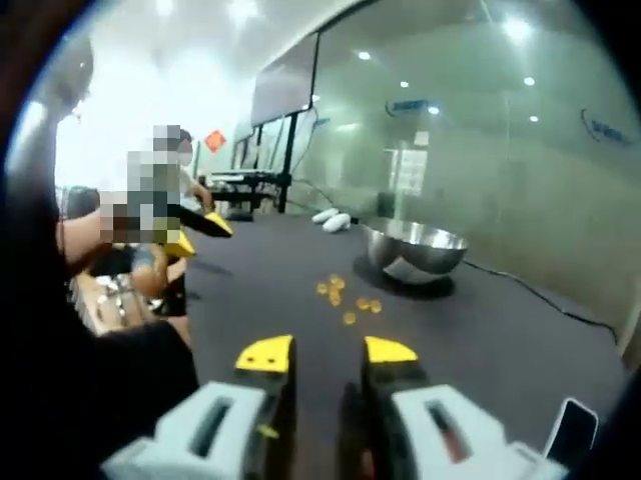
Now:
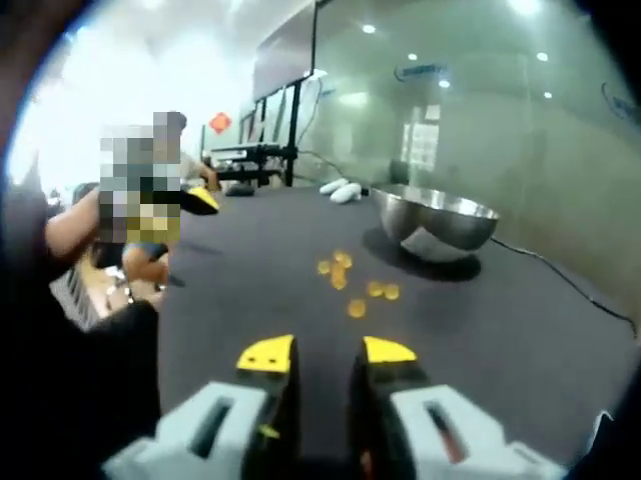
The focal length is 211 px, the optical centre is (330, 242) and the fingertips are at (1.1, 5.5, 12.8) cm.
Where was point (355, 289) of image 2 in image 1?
[347, 304]
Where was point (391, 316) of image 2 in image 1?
[377, 325]
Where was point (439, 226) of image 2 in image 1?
[415, 256]
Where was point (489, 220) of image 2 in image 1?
[458, 250]
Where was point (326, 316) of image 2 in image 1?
[323, 327]
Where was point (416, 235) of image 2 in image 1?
[396, 263]
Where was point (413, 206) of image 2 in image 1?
[394, 241]
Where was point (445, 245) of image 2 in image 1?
[420, 271]
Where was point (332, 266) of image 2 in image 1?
[329, 287]
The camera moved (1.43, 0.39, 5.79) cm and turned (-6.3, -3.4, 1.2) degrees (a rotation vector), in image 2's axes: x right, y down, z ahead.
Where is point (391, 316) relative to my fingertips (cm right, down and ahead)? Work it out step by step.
Same point in image 1: (377, 325)
Lens distortion: too large to triangulate
Depth by eye ≈ 17.5 cm
Right of the camera ≈ 5.5 cm
Down from the camera ≈ 6.6 cm
Offset = (right, down, depth) - fingertips = (5.5, 6.6, 17.5) - (1.1, 5.5, 12.8) = (4.4, 1.1, 4.7) cm
Between the fingers? no
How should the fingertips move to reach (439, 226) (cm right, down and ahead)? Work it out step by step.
Same point in image 1: (415, 256)
Lens distortion: too large to triangulate
Depth by eye ≈ 20.1 cm
Right of the camera ≈ 11.5 cm
Down from the camera ≈ -1.7 cm
Offset = (right, down, depth) - fingertips = (11.5, -1.7, 20.1) - (1.1, 5.5, 12.8) = (10.4, -7.2, 7.3) cm
Between the fingers? no
